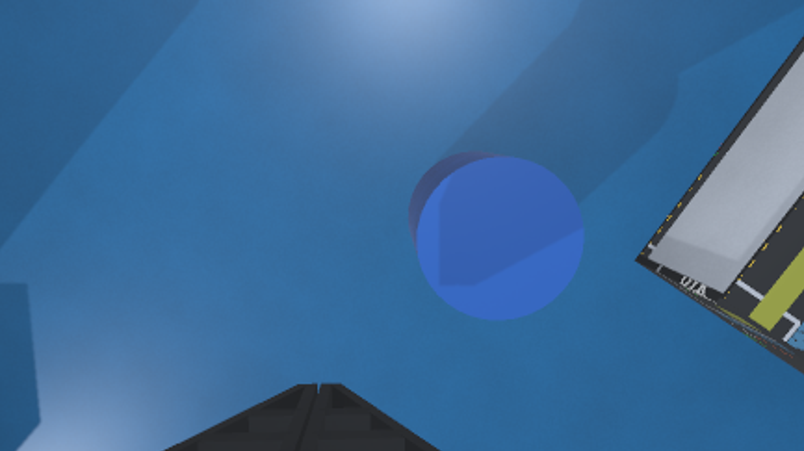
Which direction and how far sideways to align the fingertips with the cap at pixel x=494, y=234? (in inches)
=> Right: 1.4 inches
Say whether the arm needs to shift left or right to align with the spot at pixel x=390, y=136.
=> Right
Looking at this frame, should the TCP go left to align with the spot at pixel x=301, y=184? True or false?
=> True
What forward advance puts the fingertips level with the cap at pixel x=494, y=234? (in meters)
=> Approx. 0.024 meters
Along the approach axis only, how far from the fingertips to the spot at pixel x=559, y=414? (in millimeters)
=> Approx. 55 millimeters
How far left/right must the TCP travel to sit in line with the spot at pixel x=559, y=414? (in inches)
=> Right: 2.5 inches
